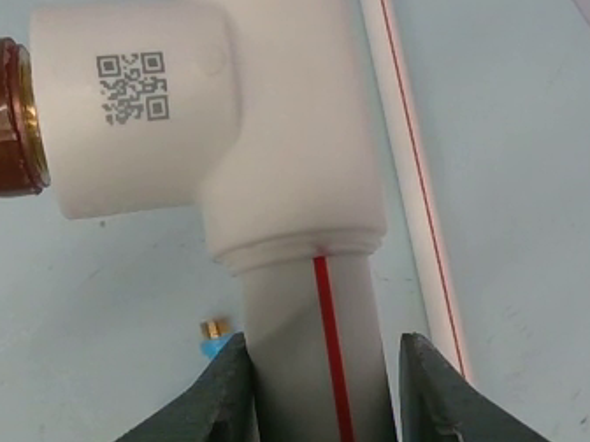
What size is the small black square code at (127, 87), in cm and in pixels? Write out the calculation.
Physical size: about 1.1 cm
Endpoints: (100, 90), (165, 84)
Size in the image = sqrt((165 - 100)^2 + (90 - 84)^2) = 65 px
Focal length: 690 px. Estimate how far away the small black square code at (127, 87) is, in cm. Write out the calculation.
Distance = focal length * physical size / size in the image = 690 * 1.1 / 65 = 11.7 cm
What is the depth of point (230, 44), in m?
0.123
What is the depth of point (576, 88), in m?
0.624
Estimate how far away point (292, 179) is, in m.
0.121
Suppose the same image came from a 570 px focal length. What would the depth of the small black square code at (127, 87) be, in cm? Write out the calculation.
Distance = focal length * physical size / size in the image = 570 * 1.1 / 65 = 9.6 cm
